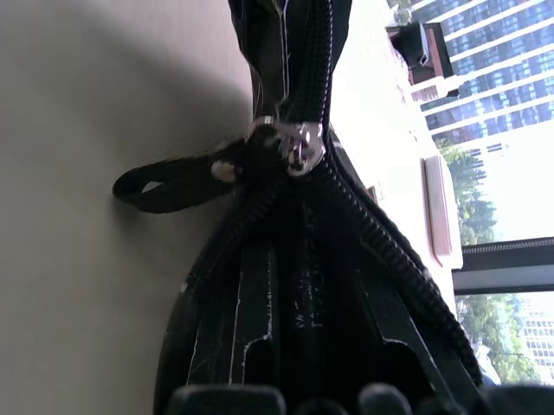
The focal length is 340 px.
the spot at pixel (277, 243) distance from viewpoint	0.078 meters
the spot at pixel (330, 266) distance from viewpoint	0.073 meters
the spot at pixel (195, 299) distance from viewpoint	0.069 meters
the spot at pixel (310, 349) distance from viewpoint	0.062 meters
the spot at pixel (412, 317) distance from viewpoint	0.065 meters
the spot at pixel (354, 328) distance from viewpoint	0.062 meters
